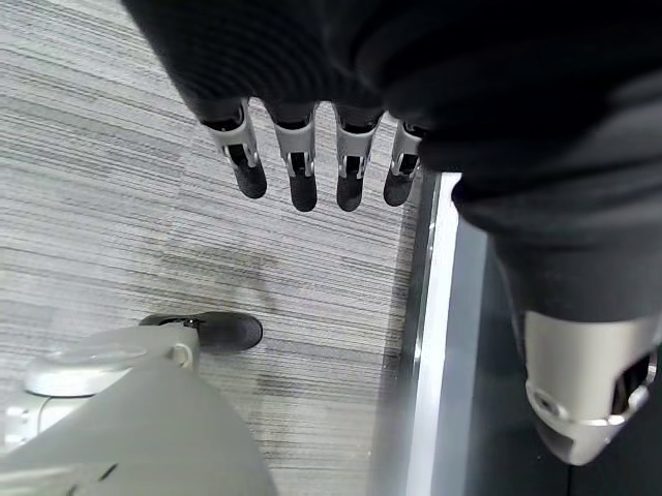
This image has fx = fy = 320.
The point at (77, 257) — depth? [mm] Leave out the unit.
452

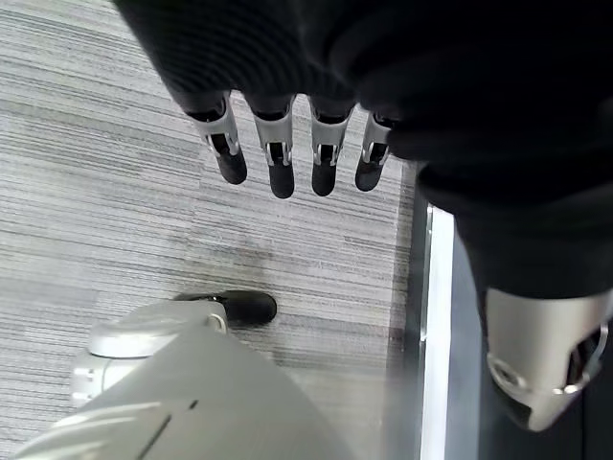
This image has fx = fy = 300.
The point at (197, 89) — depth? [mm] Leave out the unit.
85

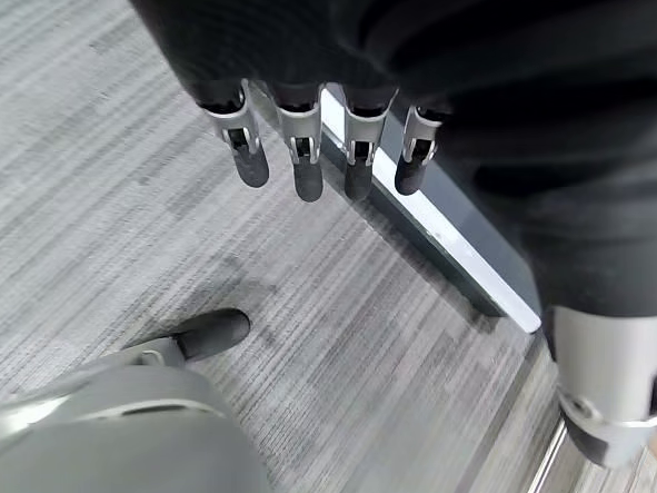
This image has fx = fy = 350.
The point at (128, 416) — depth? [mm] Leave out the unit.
223

